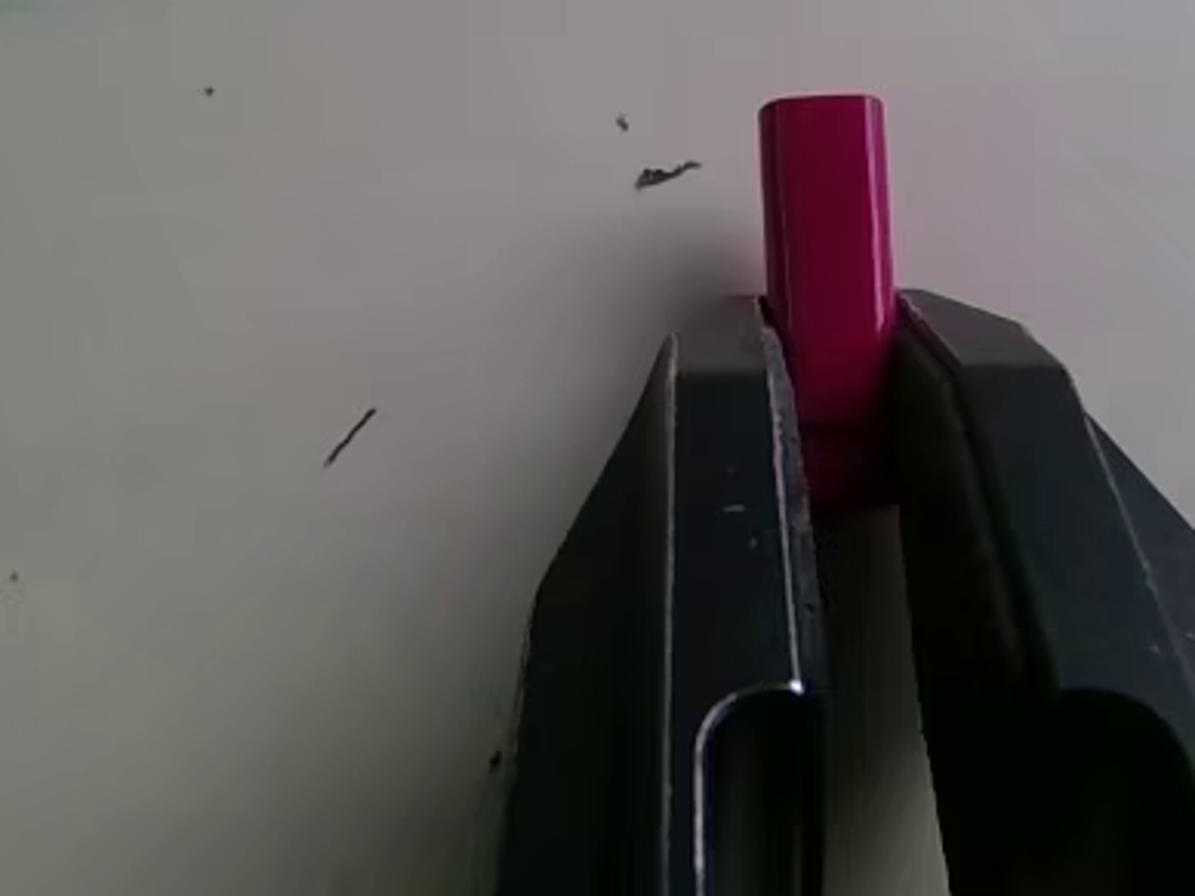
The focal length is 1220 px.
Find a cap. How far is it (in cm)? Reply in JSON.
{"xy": [830, 244], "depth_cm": 9.6}
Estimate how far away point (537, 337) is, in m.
0.11
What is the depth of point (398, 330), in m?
0.11
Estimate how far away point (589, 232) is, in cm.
11.6
